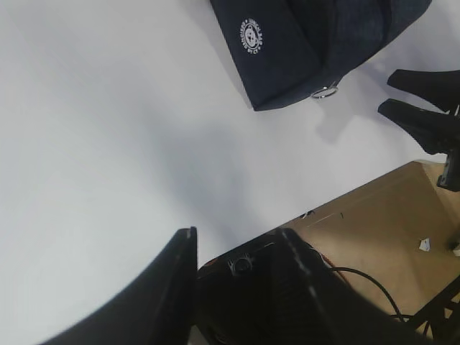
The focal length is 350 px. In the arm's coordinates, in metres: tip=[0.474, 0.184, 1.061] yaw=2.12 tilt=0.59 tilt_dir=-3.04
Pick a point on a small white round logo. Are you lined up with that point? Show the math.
Small white round logo: pixel (249, 31)
Going straight down, the gripper lands at: (160, 227)
Offset right in the image ≈ 0.079 m
Offset up in the image ≈ 0.208 m
Image right, in the arm's axes = (cos(yaw), sin(yaw)) = (cos(2.12), sin(2.12)) = (-0.522, 0.853)
Image up, in the arm's axes = (-sin(yaw), cos(yaw)) = (-0.853, -0.522)
Move = offset right * image right + offset up * image up = 0.079 * (-0.522, 0.853) + 0.208 * (-0.853, -0.522) = (-0.219, -0.041) m
Target = tip + move = (0.474, 0.184) + (-0.219, -0.041) = (0.255, 0.143) m
Distance to move = sqrt((-0.219)^2 + (-0.041)^2) = 0.223 m
Lined up (within 0.02 m)? 0.223 >= 0.02, so no
